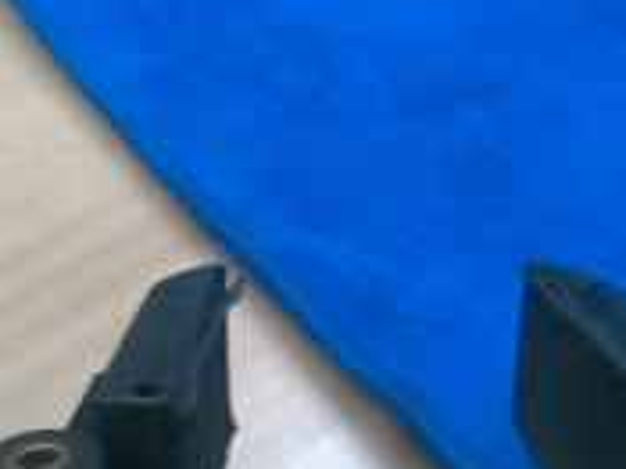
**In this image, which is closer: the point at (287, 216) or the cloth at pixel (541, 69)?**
It looks like the point at (287, 216) is nearer.

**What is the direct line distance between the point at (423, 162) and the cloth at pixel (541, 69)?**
roughly 5.4 cm

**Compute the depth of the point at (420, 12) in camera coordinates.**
The camera is 24.2 cm from the point at (420, 12).

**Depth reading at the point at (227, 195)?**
Estimated at 19.5 cm.

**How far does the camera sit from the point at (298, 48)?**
23.0 cm from the camera.

